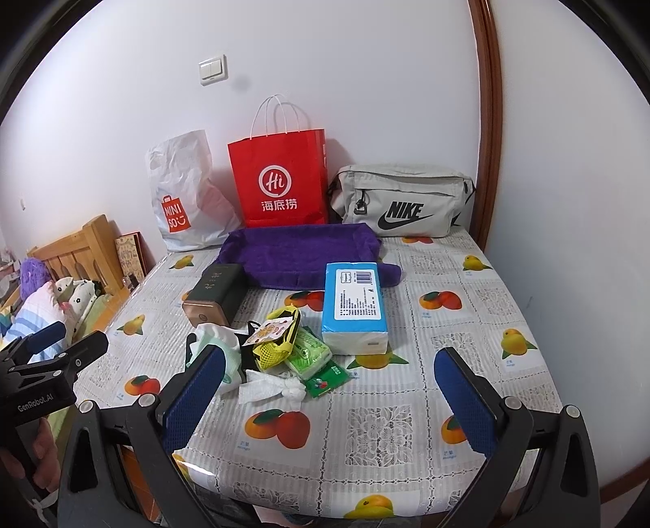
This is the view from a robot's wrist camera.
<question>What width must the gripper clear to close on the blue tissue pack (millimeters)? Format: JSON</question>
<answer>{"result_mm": 86}</answer>
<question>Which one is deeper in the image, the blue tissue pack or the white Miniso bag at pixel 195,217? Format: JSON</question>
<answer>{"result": "white Miniso bag"}</answer>
